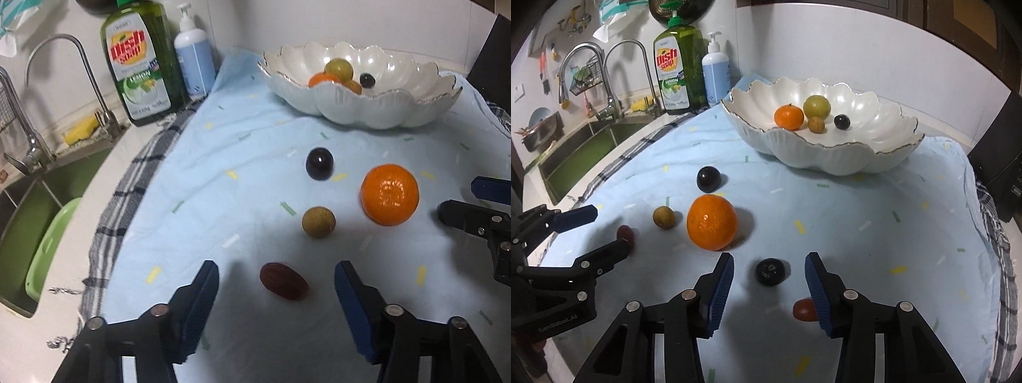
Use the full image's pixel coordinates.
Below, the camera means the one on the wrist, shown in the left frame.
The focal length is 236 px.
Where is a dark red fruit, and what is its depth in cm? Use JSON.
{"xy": [284, 282], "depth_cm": 13.2}
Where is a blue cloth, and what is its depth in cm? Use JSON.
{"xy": [241, 365], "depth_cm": 10.8}
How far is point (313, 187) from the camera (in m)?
0.20
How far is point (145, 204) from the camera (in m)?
0.20
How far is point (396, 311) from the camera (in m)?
0.07
